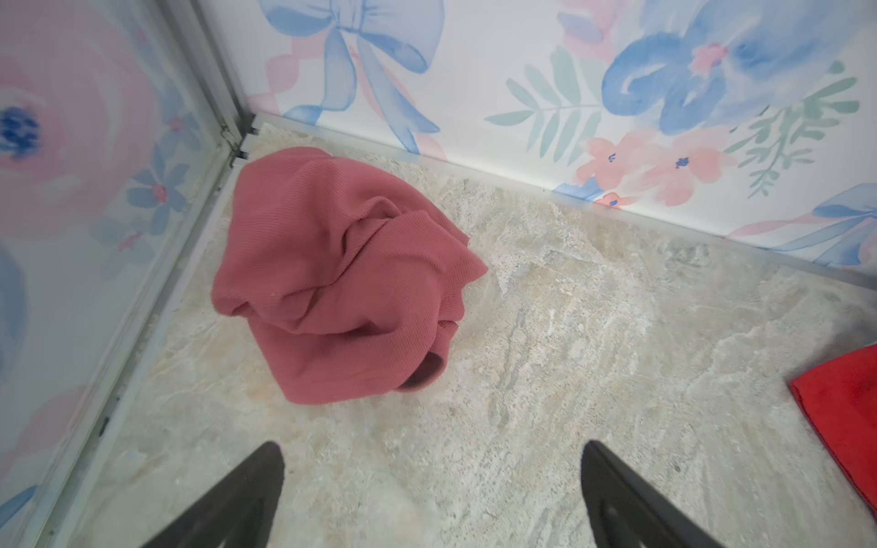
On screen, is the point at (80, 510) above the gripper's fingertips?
no
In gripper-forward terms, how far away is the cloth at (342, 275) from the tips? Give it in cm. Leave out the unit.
11.4
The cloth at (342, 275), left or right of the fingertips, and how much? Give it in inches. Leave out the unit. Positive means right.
-2.2
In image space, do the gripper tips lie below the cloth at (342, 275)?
yes
